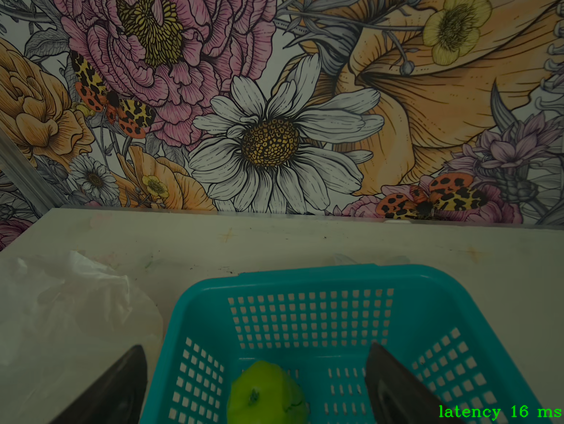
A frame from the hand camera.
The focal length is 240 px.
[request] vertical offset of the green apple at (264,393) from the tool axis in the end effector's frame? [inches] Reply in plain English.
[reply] About 5.2 inches down.
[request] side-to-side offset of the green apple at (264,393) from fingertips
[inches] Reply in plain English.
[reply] Roughly 0.4 inches to the right.
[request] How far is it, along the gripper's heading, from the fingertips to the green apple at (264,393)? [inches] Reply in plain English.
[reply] Approximately 2.5 inches.
